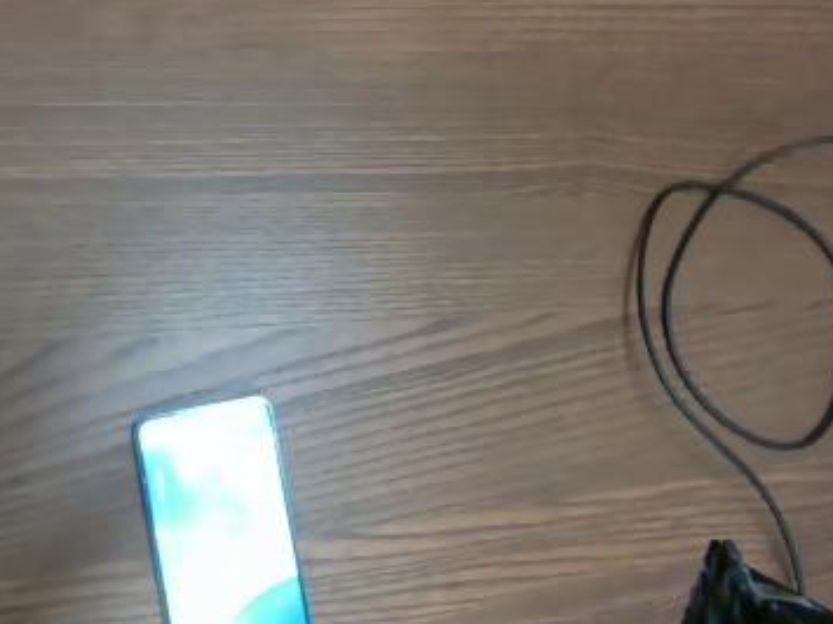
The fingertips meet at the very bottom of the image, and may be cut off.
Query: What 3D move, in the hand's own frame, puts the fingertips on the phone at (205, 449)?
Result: left: 2.8 in, down: 6.7 in, forward: 10.7 in
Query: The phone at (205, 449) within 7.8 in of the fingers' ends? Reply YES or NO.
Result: NO
